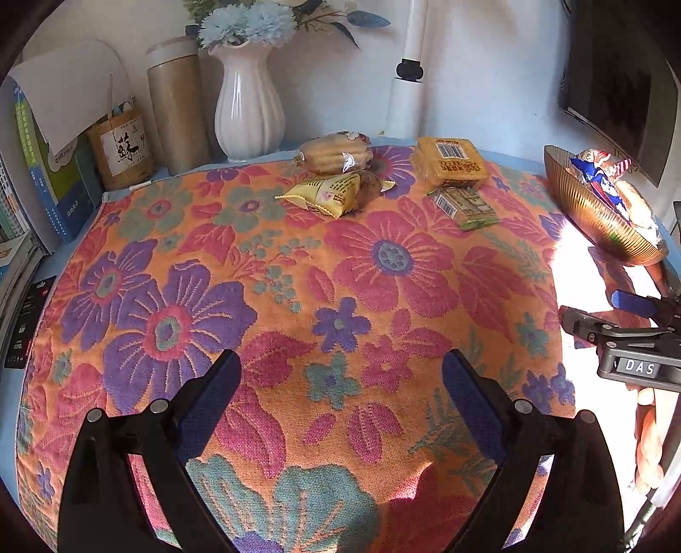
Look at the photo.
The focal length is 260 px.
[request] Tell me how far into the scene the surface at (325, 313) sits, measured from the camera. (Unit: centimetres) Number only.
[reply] 15.6
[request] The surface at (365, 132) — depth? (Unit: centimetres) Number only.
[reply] 38.7
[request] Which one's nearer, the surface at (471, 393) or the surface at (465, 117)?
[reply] surface at (471, 393)
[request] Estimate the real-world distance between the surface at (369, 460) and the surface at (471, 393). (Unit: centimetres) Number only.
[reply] 5.9
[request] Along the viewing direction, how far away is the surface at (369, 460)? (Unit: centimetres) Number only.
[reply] 10.1
